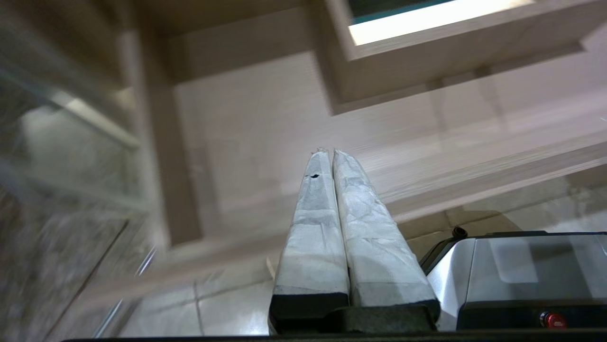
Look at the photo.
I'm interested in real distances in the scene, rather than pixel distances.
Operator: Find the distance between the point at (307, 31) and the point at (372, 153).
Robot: 23.7 cm
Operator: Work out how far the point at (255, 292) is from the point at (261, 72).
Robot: 45.4 cm
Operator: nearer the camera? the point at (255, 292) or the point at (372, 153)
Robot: the point at (372, 153)
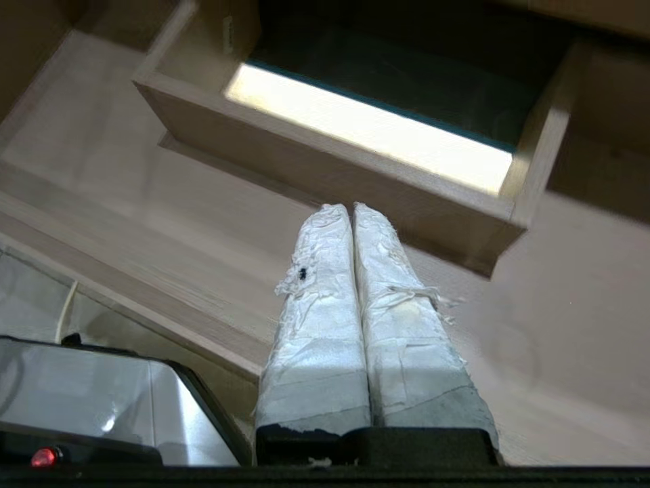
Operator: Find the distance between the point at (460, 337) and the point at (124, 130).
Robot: 49.7 cm
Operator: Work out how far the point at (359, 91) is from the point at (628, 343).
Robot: 44.6 cm
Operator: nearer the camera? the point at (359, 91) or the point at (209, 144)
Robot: the point at (209, 144)
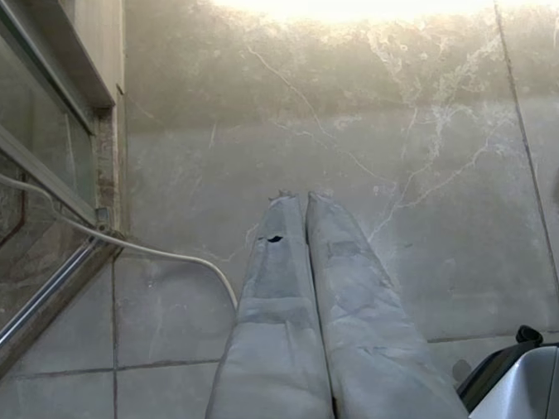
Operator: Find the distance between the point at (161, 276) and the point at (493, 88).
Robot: 55.4 cm
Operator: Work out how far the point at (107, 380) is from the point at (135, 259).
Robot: 16.3 cm
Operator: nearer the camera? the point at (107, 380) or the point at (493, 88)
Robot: the point at (107, 380)
